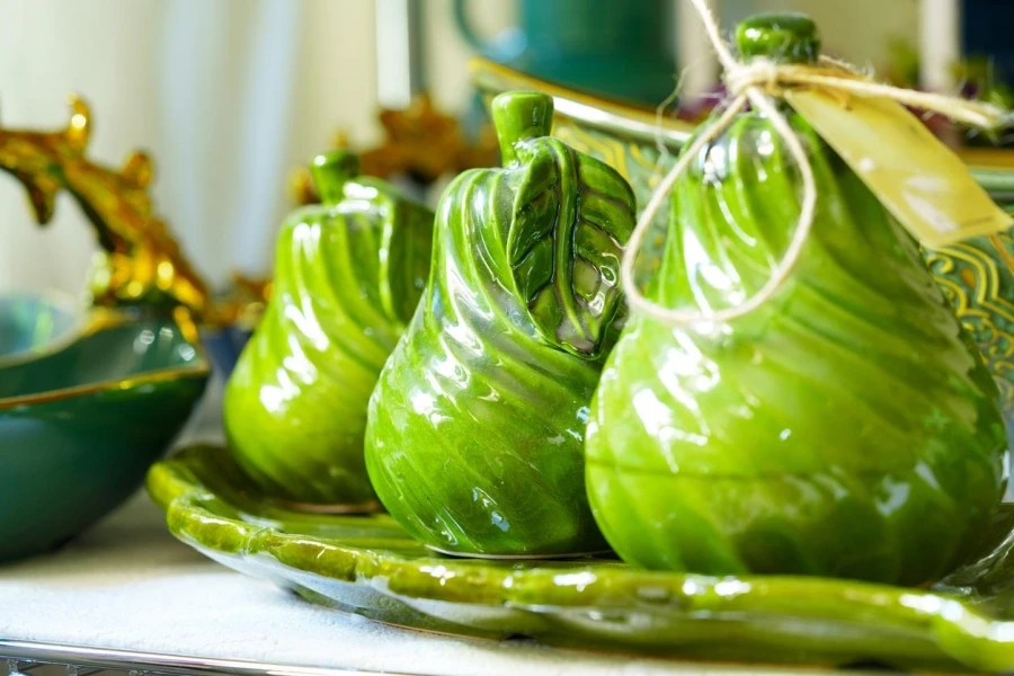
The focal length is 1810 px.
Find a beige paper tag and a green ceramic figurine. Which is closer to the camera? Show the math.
Beige paper tag: pixel (903, 167), depth ~ 36.7 cm
Green ceramic figurine: pixel (505, 349), depth ~ 40.9 cm
Depths: 36.7 < 40.9
Closer: beige paper tag
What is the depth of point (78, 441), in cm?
51.1
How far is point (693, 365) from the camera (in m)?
0.369
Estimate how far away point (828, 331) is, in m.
0.363
